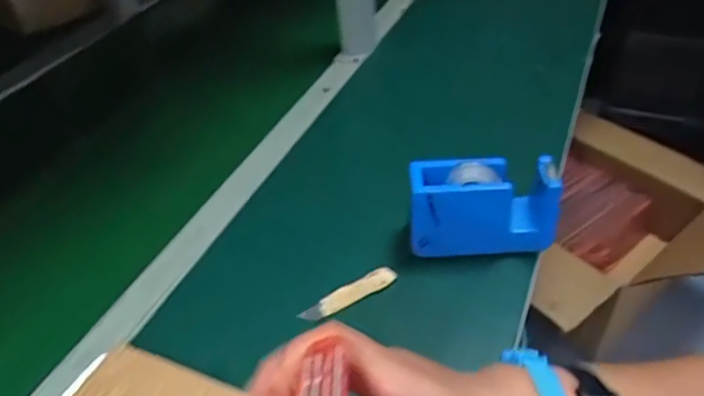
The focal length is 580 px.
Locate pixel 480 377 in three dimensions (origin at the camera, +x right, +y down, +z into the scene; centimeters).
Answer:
(7.8, 10.9, 35.2)

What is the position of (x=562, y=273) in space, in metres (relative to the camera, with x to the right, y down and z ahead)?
(0.409, 0.147, 1.115)

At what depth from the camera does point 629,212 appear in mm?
1330

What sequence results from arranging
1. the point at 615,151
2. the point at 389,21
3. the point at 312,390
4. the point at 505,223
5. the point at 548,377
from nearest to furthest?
1. the point at 312,390
2. the point at 548,377
3. the point at 505,223
4. the point at 389,21
5. the point at 615,151

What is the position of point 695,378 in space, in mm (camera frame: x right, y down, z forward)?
(232, 122, 384)

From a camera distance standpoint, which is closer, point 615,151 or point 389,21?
point 389,21

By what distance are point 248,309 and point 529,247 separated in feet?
1.312

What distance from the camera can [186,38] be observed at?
0.999 m

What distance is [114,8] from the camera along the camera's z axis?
3.406 feet

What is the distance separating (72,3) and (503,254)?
85.2cm

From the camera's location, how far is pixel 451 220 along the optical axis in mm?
507

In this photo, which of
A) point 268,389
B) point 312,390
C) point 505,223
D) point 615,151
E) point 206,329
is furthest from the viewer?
point 615,151

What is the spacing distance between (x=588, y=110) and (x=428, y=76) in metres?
0.467

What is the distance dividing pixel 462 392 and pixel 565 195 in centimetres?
116.2

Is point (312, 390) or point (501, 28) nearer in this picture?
point (312, 390)

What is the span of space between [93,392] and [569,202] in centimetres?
117.8

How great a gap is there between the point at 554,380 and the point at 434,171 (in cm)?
21.0

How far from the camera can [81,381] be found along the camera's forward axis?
463 mm

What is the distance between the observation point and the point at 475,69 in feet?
4.634

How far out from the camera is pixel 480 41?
1.304 meters

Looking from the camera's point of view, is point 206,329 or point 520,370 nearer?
point 520,370

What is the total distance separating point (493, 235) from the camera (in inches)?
20.40

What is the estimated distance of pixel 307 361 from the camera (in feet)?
0.942
